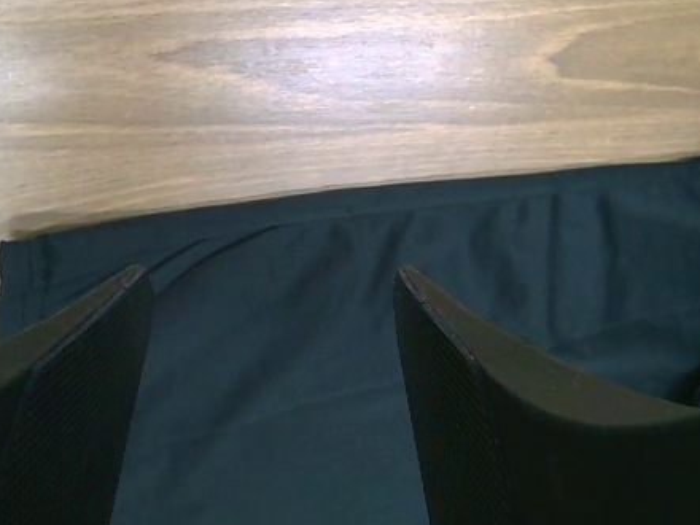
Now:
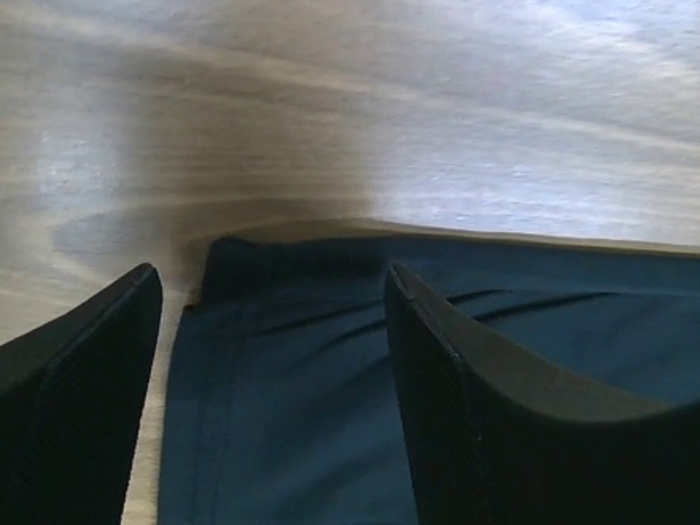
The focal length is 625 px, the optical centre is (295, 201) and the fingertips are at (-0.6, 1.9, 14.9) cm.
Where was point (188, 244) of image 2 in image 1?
out of view
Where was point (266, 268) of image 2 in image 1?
[44, 258]
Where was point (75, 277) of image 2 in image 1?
out of view
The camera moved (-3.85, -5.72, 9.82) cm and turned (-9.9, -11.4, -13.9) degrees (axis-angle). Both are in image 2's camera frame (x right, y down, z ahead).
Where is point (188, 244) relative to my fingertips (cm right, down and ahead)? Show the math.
In image 1: out of view, so can't triangulate
Estimated depth ≈ 16.0 cm
Right of the camera = (x − centre x) × depth ÷ focal length = (188 − 295) × 16.0 ÷ 625 = -2.7 cm
Down from the camera = (y − centre y) × depth ÷ focal length = (244 − 201) × 16.0 ÷ 625 = 1.1 cm
From the fingertips = (right, down, depth) − fingertips = (-2.7, 1.1, 16.0) − (-0.6, 1.9, 14.9) = (-2.1, -0.8, 1.1) cm
Would the fingertips close on that exact spot? maybe
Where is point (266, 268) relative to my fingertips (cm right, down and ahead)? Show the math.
In image 1: (44, 258)
Lens distortion: small
Without the rotation = (44, 258) rotated by (9.9, 11.4, 13.9) degrees = (184, 106)
Disparity in y = 106 − 268 = -162 px
Pixels from centre = 106 − 201 = -95 px
Depth = (focal length × move down − pixels from centre × move ahead) ÷ disparity = (625 × (-5.72) − (-95) × 9.82) ÷ (-162) = (-3575 − (-932.9)) ÷ (-162) = -2642.1 ÷ (-162) = 16.3 cm
Right of the camera = (x − centre x) × depth ÷ focal length = (266 − 295) × 16.3 ÷ 625 = -0.8 cm
Down from the camera = (y − centre y) × depth ÷ focal length = (268 − 201) × 16.3 ÷ 625 = 1.7 cm
From the fingertips = (right, down, depth) − fingertips = (-0.8, 1.7, 16.3) − (-0.6, 1.9, 14.9) = (-0.2, -0.2, 1.4) cm
Would the fingertips close on that exact spot? maybe
